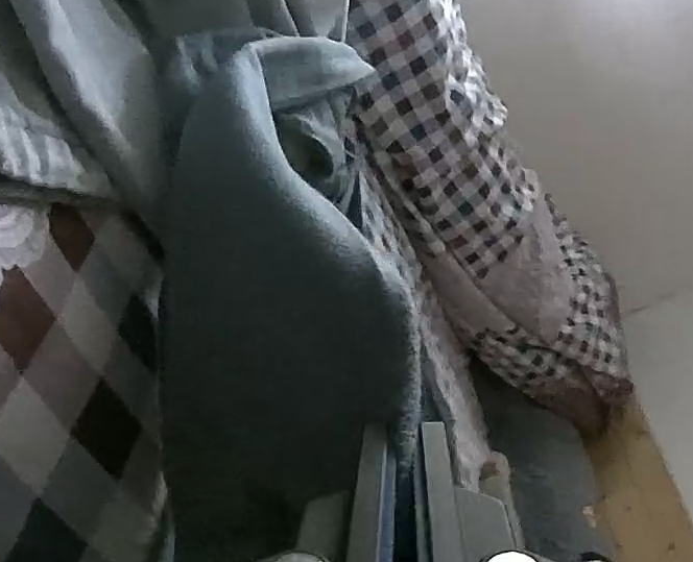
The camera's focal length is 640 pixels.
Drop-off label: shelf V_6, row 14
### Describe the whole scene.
A plain grey-green cloth hangs or lies in the middle, with a large diamond-checked fabric on the left and a bunched small-checked one on the right. Two grey gripper jaws come in from the bottom edge. A pale plain surface fills the upper right, and a strip of light wood shows at the lower right.

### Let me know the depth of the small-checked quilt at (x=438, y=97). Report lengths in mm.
The camera is 964 mm from the small-checked quilt at (x=438, y=97).

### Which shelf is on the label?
The label says shelf V_6.

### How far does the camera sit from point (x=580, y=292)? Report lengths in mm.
The camera is 1357 mm from point (x=580, y=292).

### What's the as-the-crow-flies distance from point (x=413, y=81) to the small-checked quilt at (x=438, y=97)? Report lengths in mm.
Just about 52 mm.

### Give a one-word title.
Fabrics

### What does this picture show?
A gripper's two jaws reach toward a grey-green cloth lying among checked fabrics.

